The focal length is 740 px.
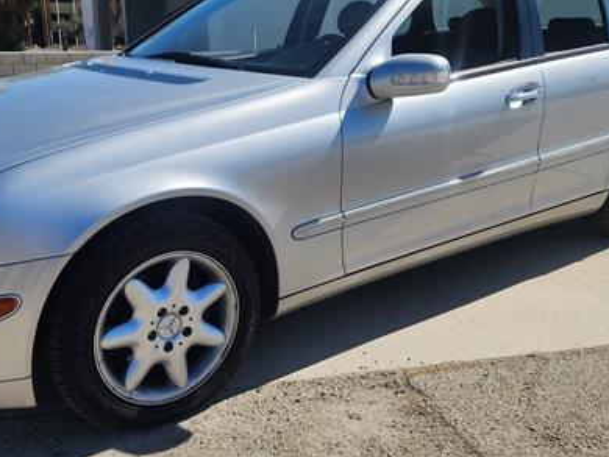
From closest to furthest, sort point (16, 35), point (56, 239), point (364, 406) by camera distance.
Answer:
point (56, 239)
point (364, 406)
point (16, 35)

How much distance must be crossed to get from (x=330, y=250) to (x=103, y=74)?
4.36 ft

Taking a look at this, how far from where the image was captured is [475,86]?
3.26 meters

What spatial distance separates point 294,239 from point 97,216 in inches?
31.4

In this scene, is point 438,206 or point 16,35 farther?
point 16,35

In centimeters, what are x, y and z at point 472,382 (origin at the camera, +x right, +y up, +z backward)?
(67, -61, -297)

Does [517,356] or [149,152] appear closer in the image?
[149,152]

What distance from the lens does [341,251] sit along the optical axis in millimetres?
2922

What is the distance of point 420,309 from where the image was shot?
3.63 metres

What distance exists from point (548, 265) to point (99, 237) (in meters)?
2.86

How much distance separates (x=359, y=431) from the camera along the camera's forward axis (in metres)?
2.62

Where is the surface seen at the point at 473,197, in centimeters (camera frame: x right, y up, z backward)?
(76, 14, -336)

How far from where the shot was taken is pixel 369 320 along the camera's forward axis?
3508mm

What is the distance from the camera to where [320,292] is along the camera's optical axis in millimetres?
2961

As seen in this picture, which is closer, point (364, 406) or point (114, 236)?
point (114, 236)

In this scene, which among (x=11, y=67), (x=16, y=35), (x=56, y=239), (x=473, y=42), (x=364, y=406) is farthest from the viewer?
(x=16, y=35)

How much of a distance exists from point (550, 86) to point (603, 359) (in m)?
1.31

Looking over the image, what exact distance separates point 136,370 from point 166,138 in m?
0.79

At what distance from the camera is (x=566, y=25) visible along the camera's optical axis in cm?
387

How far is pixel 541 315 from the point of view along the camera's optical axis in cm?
361

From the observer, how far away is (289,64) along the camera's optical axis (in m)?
2.99

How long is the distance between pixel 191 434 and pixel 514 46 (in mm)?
2313

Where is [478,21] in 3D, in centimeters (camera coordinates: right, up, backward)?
(82, 99, -350)
